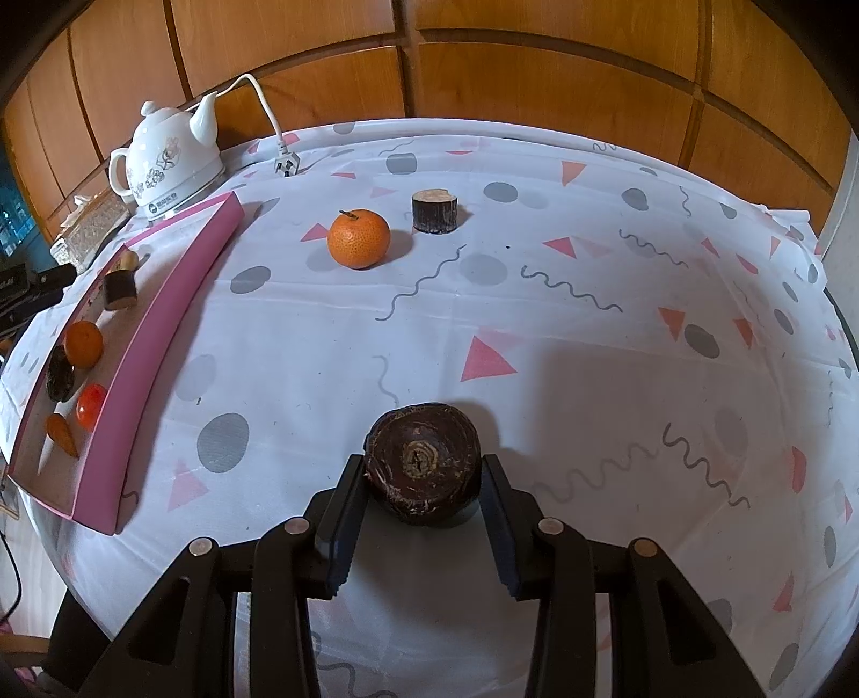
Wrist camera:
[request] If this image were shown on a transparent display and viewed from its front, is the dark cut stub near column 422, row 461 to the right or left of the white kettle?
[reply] right
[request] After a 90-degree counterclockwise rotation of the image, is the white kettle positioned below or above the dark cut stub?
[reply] below
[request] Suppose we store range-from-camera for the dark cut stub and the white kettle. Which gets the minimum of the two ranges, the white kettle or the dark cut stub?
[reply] the dark cut stub
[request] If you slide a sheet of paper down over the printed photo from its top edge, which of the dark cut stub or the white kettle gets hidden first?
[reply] the white kettle
